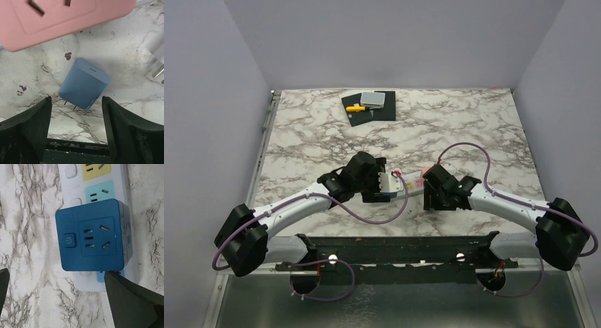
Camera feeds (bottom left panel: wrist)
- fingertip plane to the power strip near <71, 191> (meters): 0.109
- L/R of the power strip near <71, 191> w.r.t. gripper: right
